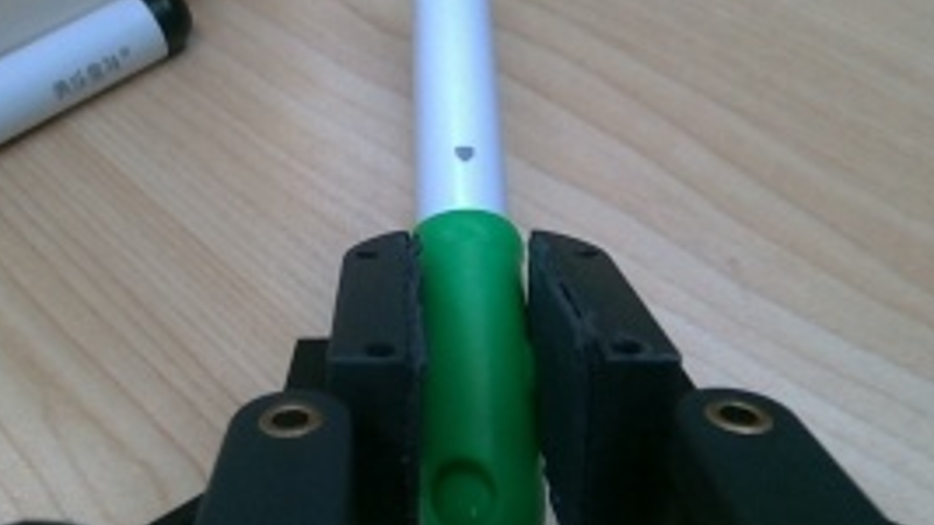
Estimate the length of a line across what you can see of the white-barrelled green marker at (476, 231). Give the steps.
Physical size ≈ 1.4 cm
Endpoints: (416, 233), (514, 231)
Size in the image = √((514 - 416)² + (233 - 231)²) = 98 px
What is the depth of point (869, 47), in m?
0.187
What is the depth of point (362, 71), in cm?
17.7
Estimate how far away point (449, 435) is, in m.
0.089
